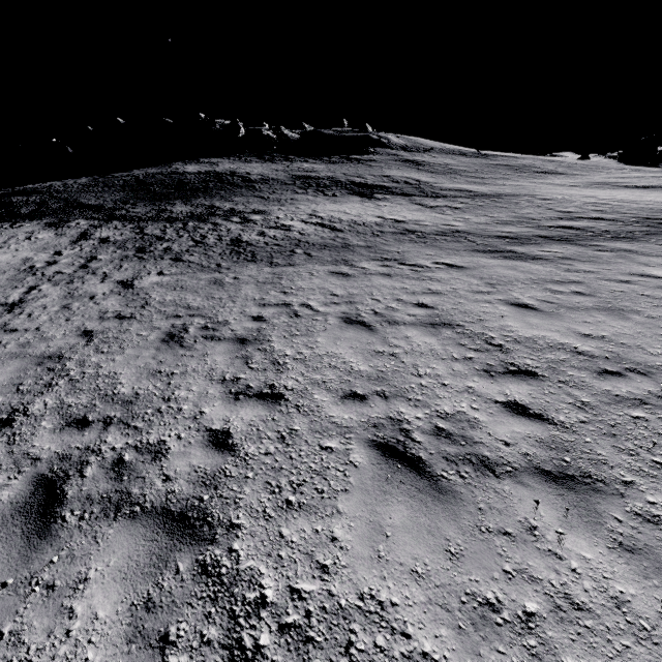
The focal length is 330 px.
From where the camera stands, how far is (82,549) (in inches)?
126

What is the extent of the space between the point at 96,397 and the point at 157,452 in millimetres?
2073

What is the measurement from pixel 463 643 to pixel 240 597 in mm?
1748

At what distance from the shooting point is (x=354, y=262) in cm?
1274

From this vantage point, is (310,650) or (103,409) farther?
(103,409)

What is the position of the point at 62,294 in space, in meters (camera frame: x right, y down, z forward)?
(-9.01, -1.23, 11.11)

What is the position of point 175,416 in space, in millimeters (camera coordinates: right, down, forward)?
(-2322, 1273, 4938)

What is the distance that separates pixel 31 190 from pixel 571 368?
46.7 m

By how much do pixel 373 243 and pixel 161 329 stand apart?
1030 centimetres

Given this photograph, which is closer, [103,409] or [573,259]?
[103,409]

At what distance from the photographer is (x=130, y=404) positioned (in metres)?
5.27

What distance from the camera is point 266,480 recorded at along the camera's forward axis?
3791mm

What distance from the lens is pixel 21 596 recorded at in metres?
2.86

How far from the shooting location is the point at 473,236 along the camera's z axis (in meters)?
15.8

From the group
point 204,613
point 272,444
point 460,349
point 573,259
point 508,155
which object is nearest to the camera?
point 204,613

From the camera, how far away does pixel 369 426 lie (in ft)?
14.7

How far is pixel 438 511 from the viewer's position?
10.9ft

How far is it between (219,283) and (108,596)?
924cm

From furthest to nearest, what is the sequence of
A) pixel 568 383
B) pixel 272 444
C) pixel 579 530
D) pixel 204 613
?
pixel 568 383 > pixel 272 444 > pixel 579 530 > pixel 204 613

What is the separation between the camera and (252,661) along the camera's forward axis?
2373mm

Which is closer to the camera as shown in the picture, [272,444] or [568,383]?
[272,444]

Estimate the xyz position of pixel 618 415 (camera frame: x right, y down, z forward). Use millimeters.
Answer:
(3835, 1126, 4422)

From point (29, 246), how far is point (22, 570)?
21.3 meters
